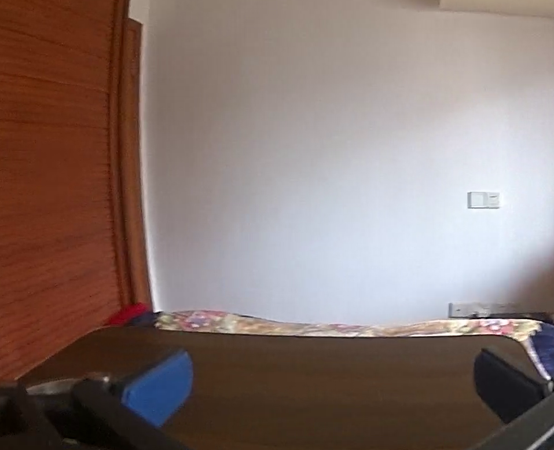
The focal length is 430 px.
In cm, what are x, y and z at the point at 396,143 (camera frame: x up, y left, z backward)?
(41.4, -58.8, -208.4)

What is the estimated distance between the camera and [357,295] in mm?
2230

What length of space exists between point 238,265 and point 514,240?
1499 mm

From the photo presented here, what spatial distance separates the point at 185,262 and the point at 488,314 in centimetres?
175.1

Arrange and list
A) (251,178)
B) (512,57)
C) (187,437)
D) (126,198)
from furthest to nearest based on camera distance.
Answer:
(251,178) > (512,57) > (126,198) > (187,437)

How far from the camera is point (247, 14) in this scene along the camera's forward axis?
7.512 ft

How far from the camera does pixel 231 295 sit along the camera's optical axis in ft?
8.189

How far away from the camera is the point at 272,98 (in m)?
2.287

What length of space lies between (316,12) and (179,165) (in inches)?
46.10

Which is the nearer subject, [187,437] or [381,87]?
[187,437]

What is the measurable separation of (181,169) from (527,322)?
2.009 metres

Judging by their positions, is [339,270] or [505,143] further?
[339,270]

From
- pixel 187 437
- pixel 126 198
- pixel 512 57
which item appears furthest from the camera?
pixel 512 57

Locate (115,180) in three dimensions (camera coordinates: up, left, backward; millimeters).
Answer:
(158, 566, -1435)

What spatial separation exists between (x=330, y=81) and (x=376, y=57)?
270mm

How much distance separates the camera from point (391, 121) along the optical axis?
2084 mm

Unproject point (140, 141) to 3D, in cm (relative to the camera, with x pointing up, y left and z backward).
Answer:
(52.1, 85.4, -257.9)

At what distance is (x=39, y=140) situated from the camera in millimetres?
1102

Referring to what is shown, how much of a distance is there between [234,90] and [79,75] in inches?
47.71

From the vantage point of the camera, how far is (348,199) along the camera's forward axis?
219.9 cm

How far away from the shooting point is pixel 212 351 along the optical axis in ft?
1.781

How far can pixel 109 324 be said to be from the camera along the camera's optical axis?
1332 millimetres

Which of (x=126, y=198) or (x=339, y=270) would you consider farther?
(x=339, y=270)
